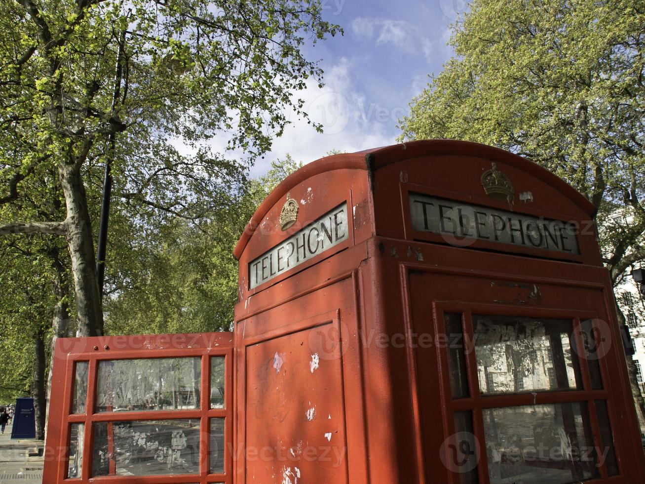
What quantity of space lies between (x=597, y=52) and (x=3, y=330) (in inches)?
819

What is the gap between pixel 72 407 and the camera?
3.39m

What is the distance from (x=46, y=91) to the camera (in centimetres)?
752

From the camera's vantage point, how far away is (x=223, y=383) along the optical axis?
10.9ft

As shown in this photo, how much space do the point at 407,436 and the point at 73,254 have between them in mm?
7052

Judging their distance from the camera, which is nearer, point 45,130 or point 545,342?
point 545,342

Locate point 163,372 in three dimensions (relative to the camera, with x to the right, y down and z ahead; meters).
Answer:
(-1.09, 0.89, 3.44)

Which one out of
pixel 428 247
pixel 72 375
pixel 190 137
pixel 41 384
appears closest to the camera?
pixel 428 247

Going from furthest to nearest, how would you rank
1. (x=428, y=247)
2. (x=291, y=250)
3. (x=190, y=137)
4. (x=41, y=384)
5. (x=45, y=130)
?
(x=41, y=384), (x=190, y=137), (x=45, y=130), (x=291, y=250), (x=428, y=247)

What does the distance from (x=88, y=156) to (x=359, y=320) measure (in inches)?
468

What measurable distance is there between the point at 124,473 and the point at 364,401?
2192 millimetres

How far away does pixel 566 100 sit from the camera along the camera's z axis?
530 inches

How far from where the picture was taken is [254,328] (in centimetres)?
305

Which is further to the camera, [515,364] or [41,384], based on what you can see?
[41,384]

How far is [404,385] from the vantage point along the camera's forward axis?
73.8 inches

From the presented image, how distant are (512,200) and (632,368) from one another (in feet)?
44.5

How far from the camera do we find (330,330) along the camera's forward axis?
2.20 metres

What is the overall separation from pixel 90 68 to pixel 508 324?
9.74 metres

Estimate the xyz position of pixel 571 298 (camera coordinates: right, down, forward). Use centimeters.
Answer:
(122, 28, 246)

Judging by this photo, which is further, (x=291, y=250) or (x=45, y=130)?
(x=45, y=130)

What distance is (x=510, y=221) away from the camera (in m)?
2.45

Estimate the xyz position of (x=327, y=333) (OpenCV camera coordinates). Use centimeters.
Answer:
(2, 40, 222)

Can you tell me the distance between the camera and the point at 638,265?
18000 mm
